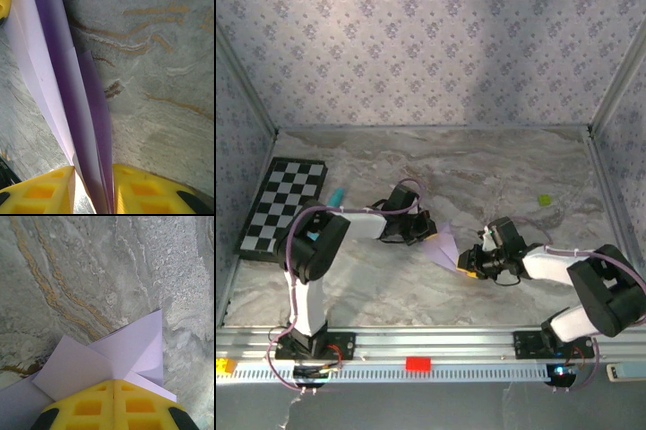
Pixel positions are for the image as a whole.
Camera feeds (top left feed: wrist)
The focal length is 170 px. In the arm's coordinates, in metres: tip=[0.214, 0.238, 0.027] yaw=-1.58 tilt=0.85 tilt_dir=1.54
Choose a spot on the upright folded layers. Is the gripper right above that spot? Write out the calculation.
Upright folded layers: pixel (81, 111)
Going straight down, the gripper lands at: (93, 173)
Error right in the picture ≈ -0.012 m
Error up in the picture ≈ 0.031 m
Picture right, in the arm's axes = (cos(yaw), sin(yaw)) = (cos(-1.58), sin(-1.58)) = (-0.009, -1.000)
Picture up, in the arm's axes = (-sin(yaw), cos(yaw)) = (1.000, -0.009)
Move = error right × picture right + error up × picture up = -0.012 × (-0.009, -1.000) + 0.031 × (1.000, -0.009) = (0.031, 0.012) m
Goal = tip + move = (0.214, 0.238) + (0.031, 0.012) = (0.245, 0.250) m
Distance to move = √(0.031² + 0.012²) = 0.033 m
Lined up (within 0.02 m)? 0.033 ≥ 0.02, so no
